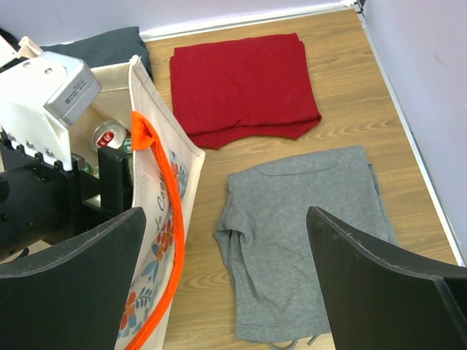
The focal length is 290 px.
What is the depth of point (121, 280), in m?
0.120
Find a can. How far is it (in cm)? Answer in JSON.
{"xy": [111, 134], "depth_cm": 39.8}
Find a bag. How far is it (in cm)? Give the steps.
Location: (159, 173)
Endpoints: (118, 64), (171, 301)
Span in pixels = sqrt((171 - 118)^2 + (301 - 64)^2) = 243 px
Physical span ≈ 25.7 cm
Distance = focal length * physical span / span in pixels = 290 * 25.7 / 243 = 30.7 cm
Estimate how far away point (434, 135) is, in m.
0.497
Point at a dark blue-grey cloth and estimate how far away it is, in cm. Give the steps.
Location: (261, 235)
Endpoints: (288, 157), (325, 332)
Span in pixels = sqrt((325 - 288)^2 + (332 - 157)^2) = 179 px
Physical span ≈ 26.6 cm
Distance = focal length * physical span / span in pixels = 290 * 26.6 / 179 = 43.1 cm
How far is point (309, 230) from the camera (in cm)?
14.6
